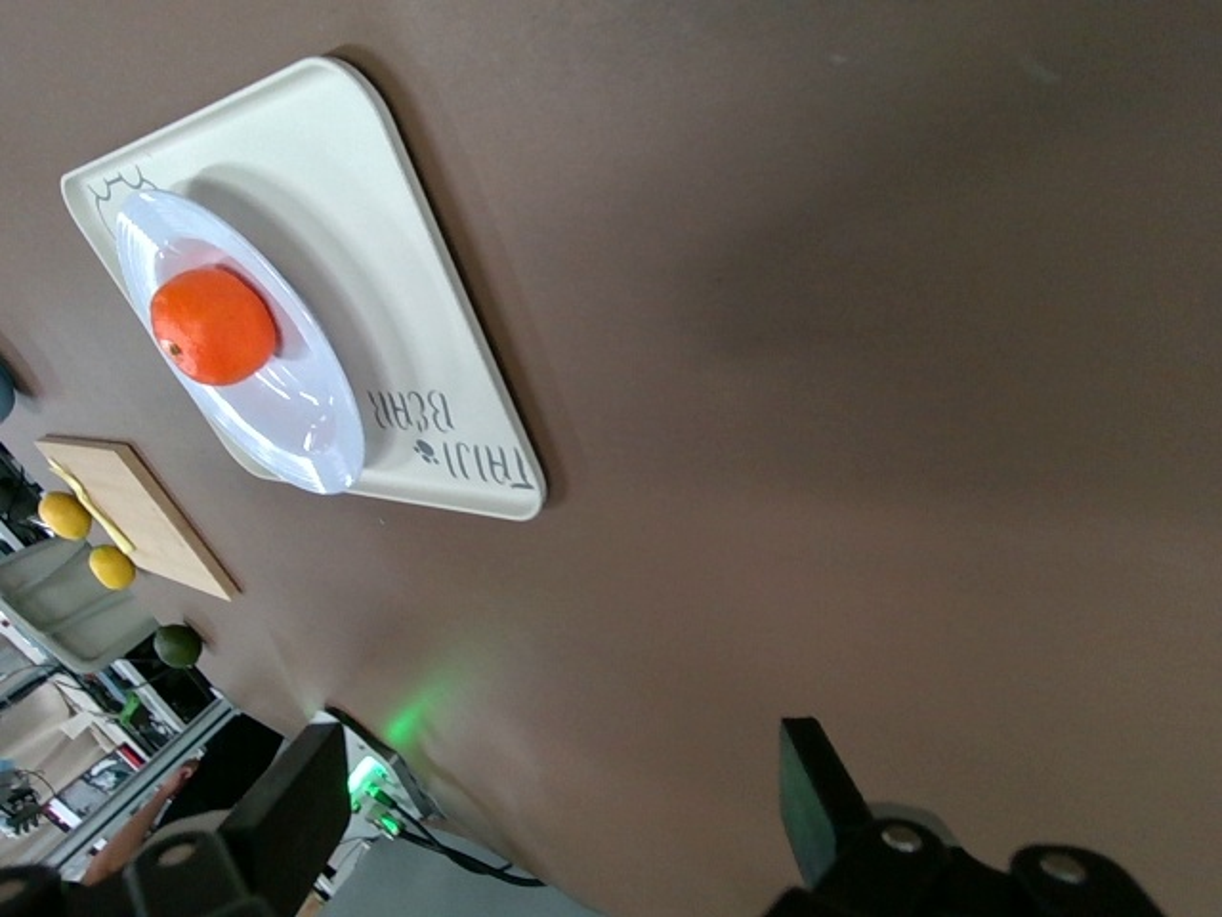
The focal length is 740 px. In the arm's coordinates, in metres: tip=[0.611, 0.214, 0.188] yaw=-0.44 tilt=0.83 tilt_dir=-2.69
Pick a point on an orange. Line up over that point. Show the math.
Orange: at (214, 325)
Going straight down, the gripper lands at: (858, 345)
Gap right in the image ≈ -0.378 m
Gap up in the image ≈ -0.089 m, after correcting for the viewing angle (in raw pixels, the point is above the landing spot)
Image right, in the arm's axes = (cos(yaw), sin(yaw)) = (cos(-0.44), sin(-0.44)) = (0.905, -0.426)
Image up, in the arm's axes = (-sin(yaw), cos(yaw)) = (0.426, 0.905)
Move = gap right · image right + gap up · image up = -0.378 · (0.905, -0.426) + (-0.089) · (0.426, 0.905) = (-0.380, 0.080) m
Target = tip + move = (0.611, 0.214) + (-0.380, 0.080) = (0.231, 0.294) m
Length of the move = √((-0.380)² + 0.080²) = 0.388 m
Lined up already (within 0.02 m)? 0.388 ≥ 0.02, so no
